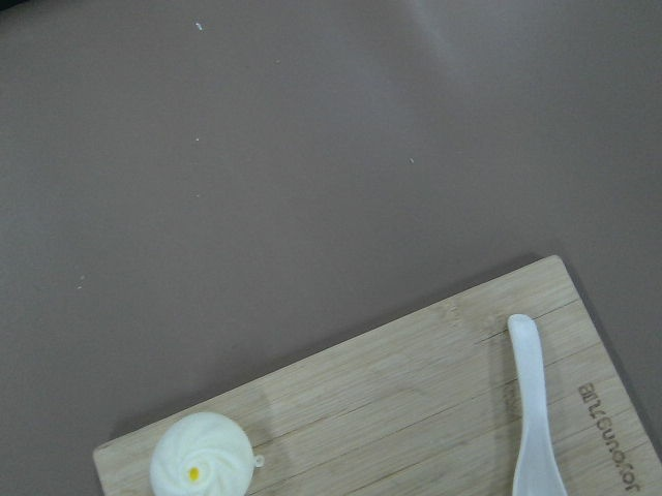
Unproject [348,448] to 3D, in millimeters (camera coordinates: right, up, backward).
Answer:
(11, -126, -305)

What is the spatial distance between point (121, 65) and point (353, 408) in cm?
31.1

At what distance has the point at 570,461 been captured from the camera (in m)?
0.304

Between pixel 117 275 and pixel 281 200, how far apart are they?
12.8 centimetres

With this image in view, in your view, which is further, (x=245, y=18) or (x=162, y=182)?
(x=245, y=18)

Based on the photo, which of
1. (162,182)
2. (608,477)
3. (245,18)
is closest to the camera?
(608,477)

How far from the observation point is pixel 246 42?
0.379m

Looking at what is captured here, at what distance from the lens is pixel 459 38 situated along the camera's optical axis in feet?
1.249

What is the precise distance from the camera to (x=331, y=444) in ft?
1.004

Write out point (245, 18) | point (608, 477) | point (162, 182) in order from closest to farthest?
1. point (608, 477)
2. point (162, 182)
3. point (245, 18)

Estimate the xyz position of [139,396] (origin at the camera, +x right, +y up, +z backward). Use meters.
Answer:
(-0.130, -0.099, -0.326)

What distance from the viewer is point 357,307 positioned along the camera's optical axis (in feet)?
1.116

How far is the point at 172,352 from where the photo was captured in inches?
13.07

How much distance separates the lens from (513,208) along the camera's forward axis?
1.164ft

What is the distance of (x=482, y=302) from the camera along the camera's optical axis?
325mm

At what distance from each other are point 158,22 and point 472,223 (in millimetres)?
292

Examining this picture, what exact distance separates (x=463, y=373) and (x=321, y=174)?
0.173m

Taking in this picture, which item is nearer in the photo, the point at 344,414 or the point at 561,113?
the point at 344,414

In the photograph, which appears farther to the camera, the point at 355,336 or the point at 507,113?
the point at 507,113

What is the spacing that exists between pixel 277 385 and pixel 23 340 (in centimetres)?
18.2

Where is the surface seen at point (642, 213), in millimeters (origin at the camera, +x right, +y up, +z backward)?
(230, 28, -355)

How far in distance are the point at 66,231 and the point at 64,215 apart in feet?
0.042

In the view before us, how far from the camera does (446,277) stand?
34.5cm
